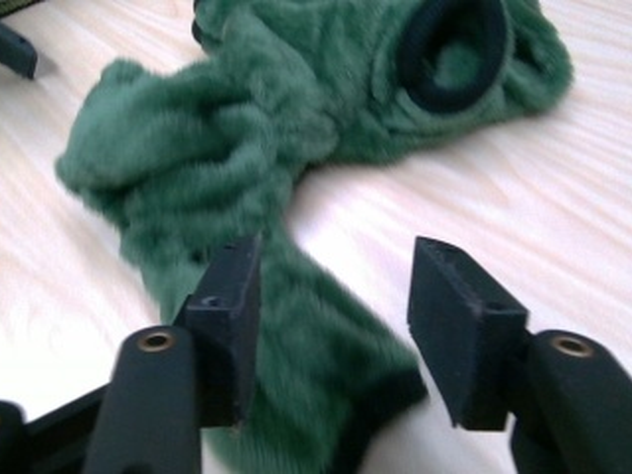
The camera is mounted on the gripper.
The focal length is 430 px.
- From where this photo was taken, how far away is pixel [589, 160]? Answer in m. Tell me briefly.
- The distance from the camera to pixel [589, 160] is 0.196m.
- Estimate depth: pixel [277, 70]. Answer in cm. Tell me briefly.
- Measured from the camera, pixel [277, 70] is 17.6cm away.
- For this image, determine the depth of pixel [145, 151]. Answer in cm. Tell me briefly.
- Pixel [145, 151] lies at roughly 15.5cm from the camera.
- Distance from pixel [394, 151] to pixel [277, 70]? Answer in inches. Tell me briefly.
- Measured in 3D, the distance from pixel [277, 70] to pixel [394, 151] is 2.4in.
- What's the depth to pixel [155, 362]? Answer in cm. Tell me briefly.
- Pixel [155, 362] has a depth from the camera of 6.2cm.
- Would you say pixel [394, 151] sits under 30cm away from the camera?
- yes
